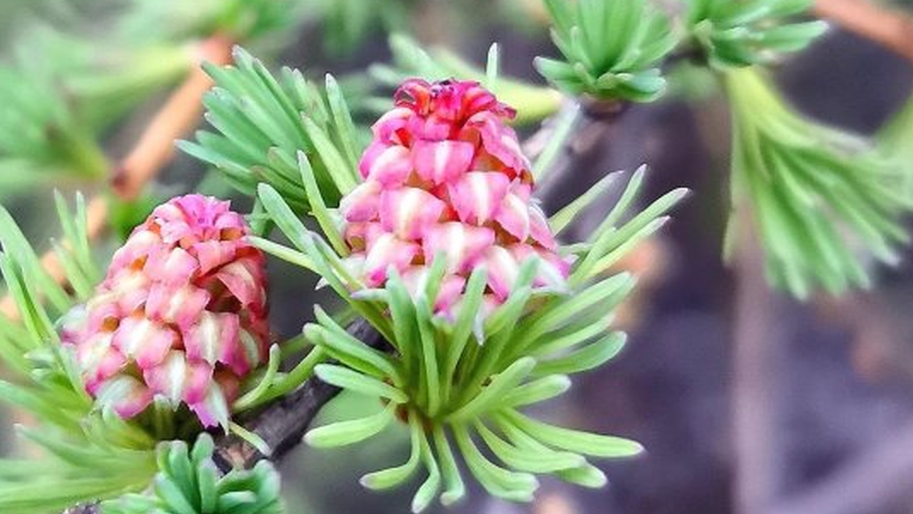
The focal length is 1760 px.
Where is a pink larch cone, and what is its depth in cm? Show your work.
Position in the image: (446, 195)
Edges: (422, 81), (483, 313)
Size in pixels = √((483 − 422)² + (313 − 81)²) = 240 px
Real size ≈ 1.4 cm
Depth = focal length × real size / size in pixels = 1760 × 1.4 / 240 = 10.3 cm
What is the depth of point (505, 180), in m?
0.103
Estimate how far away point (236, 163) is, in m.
0.107
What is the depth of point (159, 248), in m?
0.105
